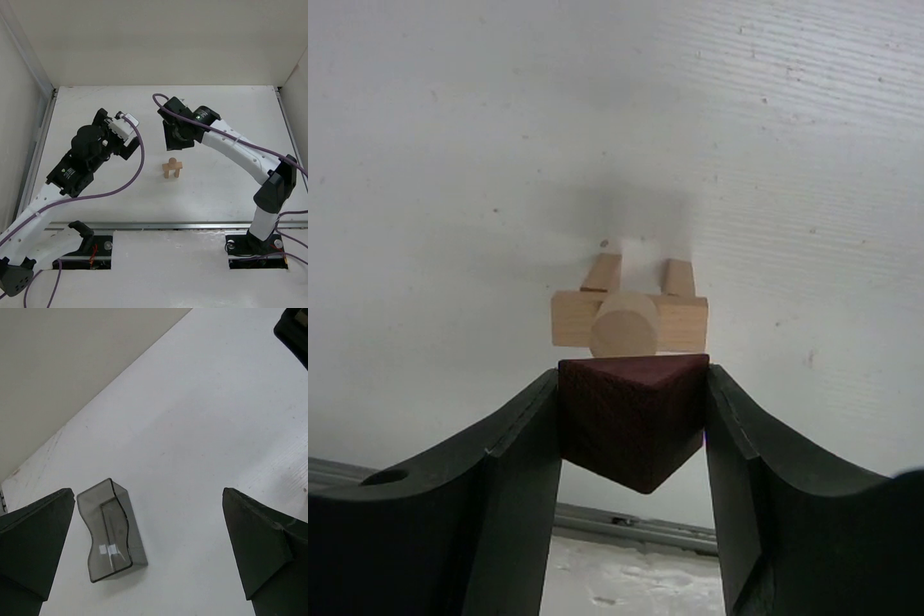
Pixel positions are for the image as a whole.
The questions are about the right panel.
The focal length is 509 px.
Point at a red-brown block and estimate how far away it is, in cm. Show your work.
Location: (633, 430)
Opposite edges: (633, 357), (633, 489)
Size in pixels = 489 - 357 = 132 px
Actual size ≈ 3.4 cm
Depth = focal length · actual size / size in pixels = 509 · 3.4 / 132 = 13.1 cm
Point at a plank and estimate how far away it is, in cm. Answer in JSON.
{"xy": [571, 318], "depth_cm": 24.4}
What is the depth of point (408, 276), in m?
0.333
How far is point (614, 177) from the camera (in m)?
0.306
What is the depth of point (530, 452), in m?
0.103
